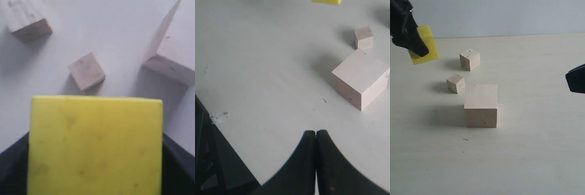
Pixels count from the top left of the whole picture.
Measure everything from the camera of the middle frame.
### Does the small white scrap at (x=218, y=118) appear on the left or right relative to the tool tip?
Left.

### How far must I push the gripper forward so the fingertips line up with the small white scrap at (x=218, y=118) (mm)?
341 millimeters.

